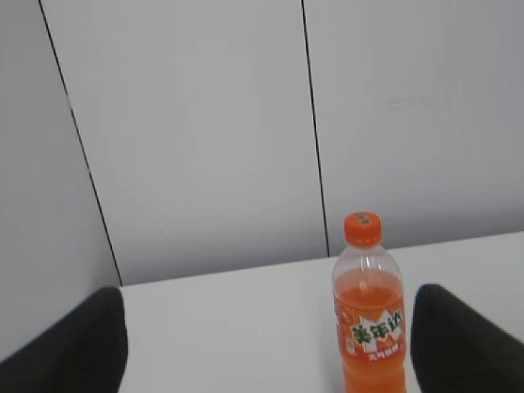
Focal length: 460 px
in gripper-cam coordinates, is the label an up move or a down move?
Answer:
down
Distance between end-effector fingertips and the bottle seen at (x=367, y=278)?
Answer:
10.9 inches
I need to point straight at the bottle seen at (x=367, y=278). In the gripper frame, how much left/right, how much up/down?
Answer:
3.4 inches right, 5.2 inches down
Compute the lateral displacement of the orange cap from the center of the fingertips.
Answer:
3.2 inches right
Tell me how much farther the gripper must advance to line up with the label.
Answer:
8.5 inches
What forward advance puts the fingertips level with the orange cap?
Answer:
9.3 inches
